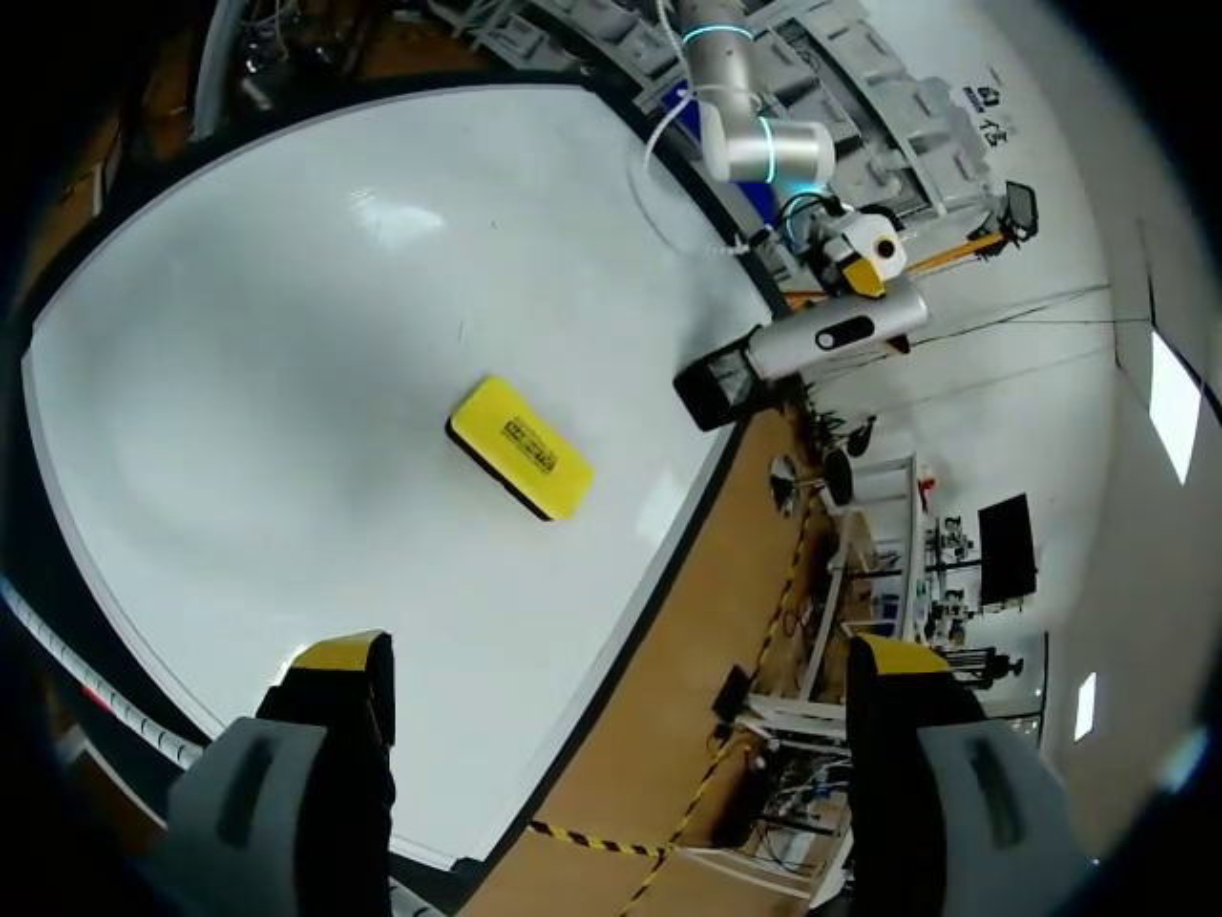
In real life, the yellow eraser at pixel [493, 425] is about 10.6 cm long.
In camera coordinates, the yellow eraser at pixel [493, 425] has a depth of 26.1 cm.
